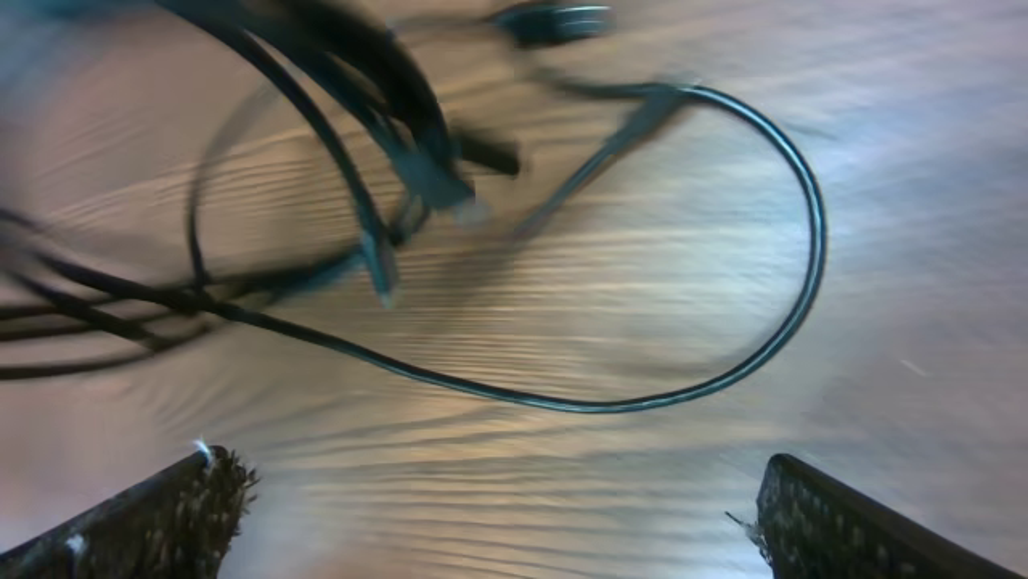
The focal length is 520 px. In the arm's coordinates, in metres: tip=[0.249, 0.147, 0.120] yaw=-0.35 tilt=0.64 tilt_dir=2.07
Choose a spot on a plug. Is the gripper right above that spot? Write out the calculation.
Plug: at (540, 31)
Spot straight below the gripper: (671, 366)
Offset right in the picture ≈ -0.060 m
Offset up in the picture ≈ 0.146 m
Picture right, in the arm's axes = (cos(yaw), sin(yaw)) = (cos(-0.35), sin(-0.35)) = (0.939, -0.343)
Picture up, in the arm's axes = (-sin(yaw), cos(yaw)) = (0.343, 0.939)
Move = offset right · picture right + offset up · picture up = -0.060 · (0.939, -0.343) + 0.146 · (0.343, 0.939) = (-0.006, 0.158) m
Target = tip + move = (0.249, 0.147) + (-0.006, 0.158) = (0.243, 0.305) m
Distance to move = √((-0.006)² + 0.158²) = 0.158 m
Lined up (within 0.02 m)? 0.158 ≥ 0.02, so no
